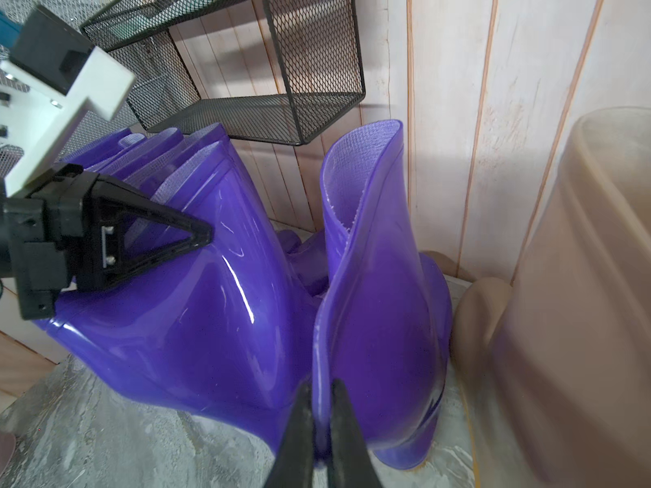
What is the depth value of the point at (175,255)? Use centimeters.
roughly 19.1 cm

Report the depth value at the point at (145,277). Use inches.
roughly 7.2 in

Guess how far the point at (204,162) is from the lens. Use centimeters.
roughly 19.9 cm

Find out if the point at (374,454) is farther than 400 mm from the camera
no

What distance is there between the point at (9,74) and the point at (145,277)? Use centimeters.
roughly 12.0 cm

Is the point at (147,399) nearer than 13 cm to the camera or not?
no

